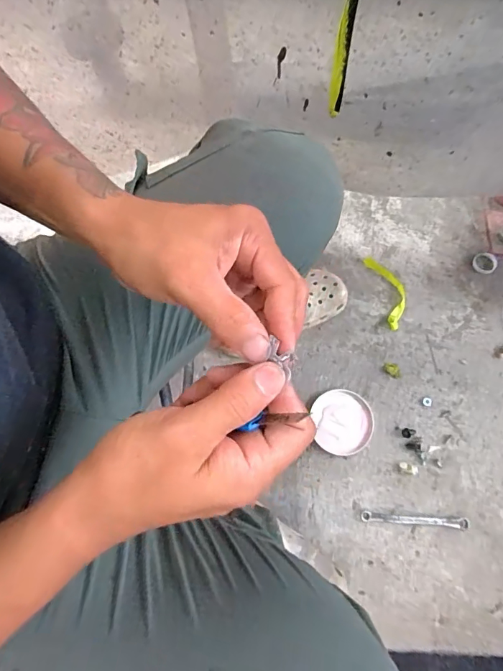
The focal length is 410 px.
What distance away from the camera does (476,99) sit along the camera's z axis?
47.2 centimetres

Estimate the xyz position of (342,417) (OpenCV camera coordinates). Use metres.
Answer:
(0.156, 0.138, 0.710)

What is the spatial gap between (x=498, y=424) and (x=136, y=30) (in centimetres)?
78.4

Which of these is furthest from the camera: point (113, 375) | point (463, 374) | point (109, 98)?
point (463, 374)

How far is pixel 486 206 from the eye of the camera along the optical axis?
0.815 m

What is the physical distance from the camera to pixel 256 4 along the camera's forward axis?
1.457ft

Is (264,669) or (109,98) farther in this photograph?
(109,98)

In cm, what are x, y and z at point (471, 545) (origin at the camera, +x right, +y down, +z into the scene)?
(33.9, 32.3, 64.4)

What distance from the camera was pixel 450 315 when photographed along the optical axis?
759 mm

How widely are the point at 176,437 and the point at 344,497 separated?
1.824 ft

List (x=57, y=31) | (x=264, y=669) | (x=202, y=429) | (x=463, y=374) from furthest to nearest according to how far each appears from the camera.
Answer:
(x=463, y=374) > (x=57, y=31) > (x=264, y=669) > (x=202, y=429)

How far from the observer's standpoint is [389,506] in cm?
66.9

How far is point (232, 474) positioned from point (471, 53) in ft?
1.629

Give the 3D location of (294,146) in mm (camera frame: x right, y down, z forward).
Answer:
(35, -154, 325)

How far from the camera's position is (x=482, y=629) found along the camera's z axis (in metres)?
0.606

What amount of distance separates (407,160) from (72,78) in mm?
458

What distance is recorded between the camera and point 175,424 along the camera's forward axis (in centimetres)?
19.7

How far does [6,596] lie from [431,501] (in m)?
0.627

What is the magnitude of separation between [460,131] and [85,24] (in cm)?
46.9

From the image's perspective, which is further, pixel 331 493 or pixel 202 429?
pixel 331 493

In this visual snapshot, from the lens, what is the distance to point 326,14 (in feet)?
1.390

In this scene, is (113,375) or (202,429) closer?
(202,429)

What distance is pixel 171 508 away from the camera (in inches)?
7.82
